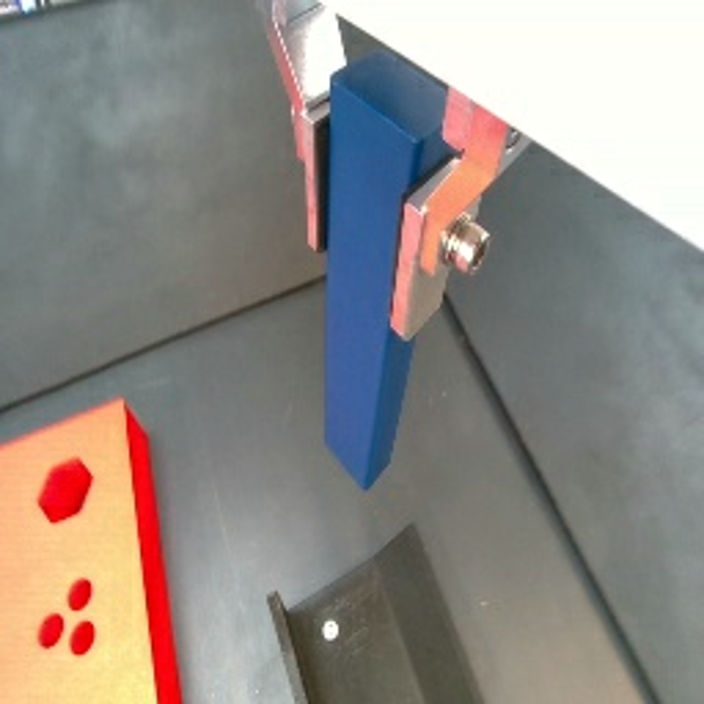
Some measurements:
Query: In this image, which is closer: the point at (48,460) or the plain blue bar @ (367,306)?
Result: The plain blue bar @ (367,306)
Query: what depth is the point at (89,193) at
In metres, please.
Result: 0.35 metres
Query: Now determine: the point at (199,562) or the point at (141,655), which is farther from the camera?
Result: The point at (199,562)
